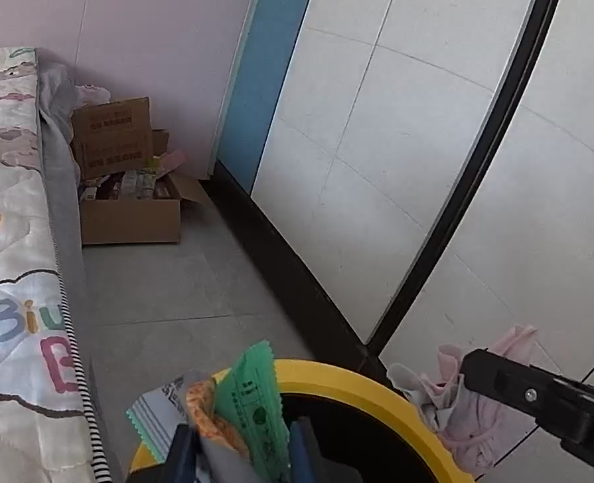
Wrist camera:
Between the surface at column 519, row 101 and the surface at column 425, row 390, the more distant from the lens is the surface at column 519, row 101.
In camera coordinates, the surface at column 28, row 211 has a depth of 34.6 cm.
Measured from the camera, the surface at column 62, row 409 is 19.1 cm away.
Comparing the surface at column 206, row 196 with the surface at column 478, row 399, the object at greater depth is the surface at column 206, row 196.
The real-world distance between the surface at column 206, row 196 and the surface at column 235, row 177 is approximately 15.0 cm.
